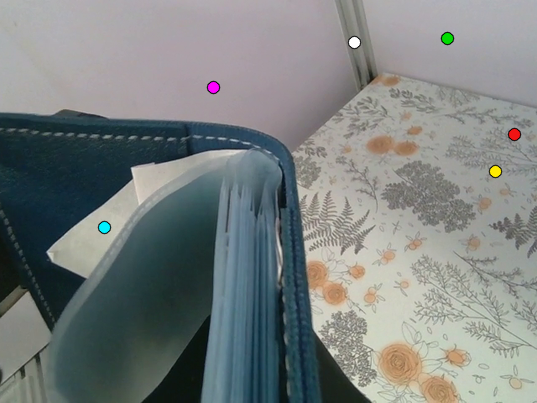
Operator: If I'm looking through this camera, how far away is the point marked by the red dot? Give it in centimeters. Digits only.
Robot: 49.1
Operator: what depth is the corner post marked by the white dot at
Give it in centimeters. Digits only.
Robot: 65.2
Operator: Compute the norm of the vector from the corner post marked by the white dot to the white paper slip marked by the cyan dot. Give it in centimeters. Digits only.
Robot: 64.9
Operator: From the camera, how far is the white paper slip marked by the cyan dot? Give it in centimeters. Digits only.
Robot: 11.0
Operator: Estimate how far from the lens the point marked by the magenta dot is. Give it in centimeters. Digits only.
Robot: 54.1
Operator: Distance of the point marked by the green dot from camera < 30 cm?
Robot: No
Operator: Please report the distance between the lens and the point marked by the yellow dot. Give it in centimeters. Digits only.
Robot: 46.8
